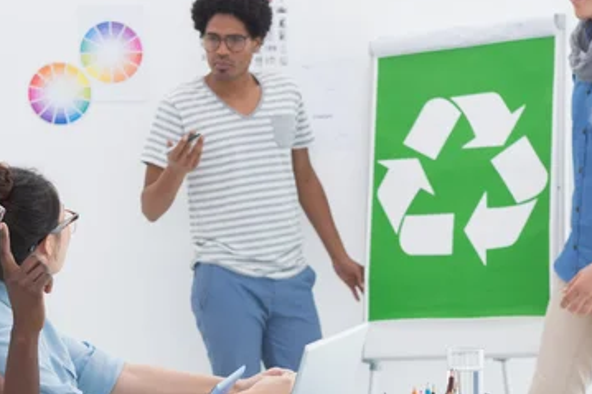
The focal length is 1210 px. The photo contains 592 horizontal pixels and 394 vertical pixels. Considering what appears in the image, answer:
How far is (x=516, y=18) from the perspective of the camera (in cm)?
357

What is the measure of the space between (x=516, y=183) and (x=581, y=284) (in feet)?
2.77

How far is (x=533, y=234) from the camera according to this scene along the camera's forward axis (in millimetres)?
3407

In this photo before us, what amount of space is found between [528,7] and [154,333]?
1.56 meters

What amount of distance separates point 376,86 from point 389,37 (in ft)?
0.52

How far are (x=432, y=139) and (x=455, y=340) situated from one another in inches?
23.2

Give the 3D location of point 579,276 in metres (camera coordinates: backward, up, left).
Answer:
(-2.65, -0.17, -0.62)

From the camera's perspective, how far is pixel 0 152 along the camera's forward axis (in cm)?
395

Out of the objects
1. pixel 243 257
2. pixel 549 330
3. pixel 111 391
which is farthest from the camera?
pixel 243 257

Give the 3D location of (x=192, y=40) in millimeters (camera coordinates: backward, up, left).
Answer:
(-3847, 496, 329)

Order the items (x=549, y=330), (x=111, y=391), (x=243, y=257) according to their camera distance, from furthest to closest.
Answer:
(x=243, y=257)
(x=549, y=330)
(x=111, y=391)

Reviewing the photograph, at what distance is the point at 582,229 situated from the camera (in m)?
2.83

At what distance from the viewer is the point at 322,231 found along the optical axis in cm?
365

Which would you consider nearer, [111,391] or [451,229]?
[111,391]

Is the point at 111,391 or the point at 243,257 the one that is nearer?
the point at 111,391

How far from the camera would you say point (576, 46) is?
291 centimetres

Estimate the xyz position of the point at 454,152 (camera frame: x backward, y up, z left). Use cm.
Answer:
(-351, 13, -46)

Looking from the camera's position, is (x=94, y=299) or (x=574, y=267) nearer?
(x=574, y=267)

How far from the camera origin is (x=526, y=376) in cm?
369

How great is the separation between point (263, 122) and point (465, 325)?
831 mm

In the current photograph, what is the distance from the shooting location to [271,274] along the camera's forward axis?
3462mm

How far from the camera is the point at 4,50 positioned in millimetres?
3959

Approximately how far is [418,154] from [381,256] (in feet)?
1.05
